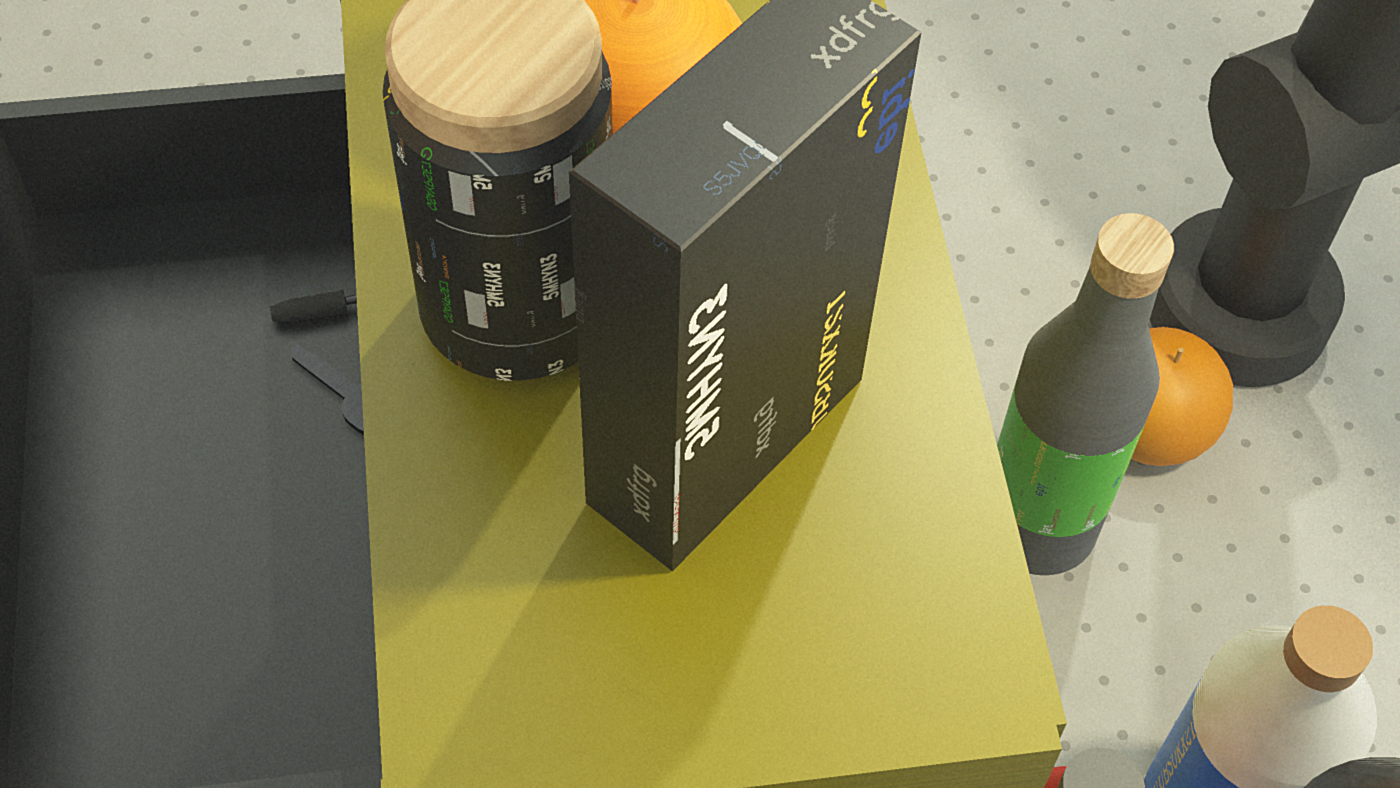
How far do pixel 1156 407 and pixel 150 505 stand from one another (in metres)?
0.48

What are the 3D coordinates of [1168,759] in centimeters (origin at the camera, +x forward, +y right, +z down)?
(84.0, 20.0, 15.6)

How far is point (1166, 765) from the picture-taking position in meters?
0.84

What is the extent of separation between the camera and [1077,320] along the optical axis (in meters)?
0.82

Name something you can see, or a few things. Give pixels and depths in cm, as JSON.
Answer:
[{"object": "jar", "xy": [494, 171], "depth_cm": 56.0}, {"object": "plug", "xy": [311, 306], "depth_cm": 77.4}]

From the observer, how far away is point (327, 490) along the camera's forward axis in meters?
0.74

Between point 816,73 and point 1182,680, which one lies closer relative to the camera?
point 816,73

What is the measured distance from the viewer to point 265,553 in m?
0.72

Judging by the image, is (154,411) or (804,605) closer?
(804,605)

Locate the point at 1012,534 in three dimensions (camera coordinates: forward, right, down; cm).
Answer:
(63.1, 10.0, 4.5)

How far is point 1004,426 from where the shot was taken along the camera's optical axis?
90.9 cm

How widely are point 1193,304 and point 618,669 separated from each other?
0.51 m

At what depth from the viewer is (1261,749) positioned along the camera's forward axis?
76.7cm

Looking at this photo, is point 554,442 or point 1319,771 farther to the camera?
point 1319,771

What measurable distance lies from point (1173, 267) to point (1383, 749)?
10.39 inches

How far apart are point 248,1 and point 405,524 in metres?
0.62

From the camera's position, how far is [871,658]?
0.61 meters

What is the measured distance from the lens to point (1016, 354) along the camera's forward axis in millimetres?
1034
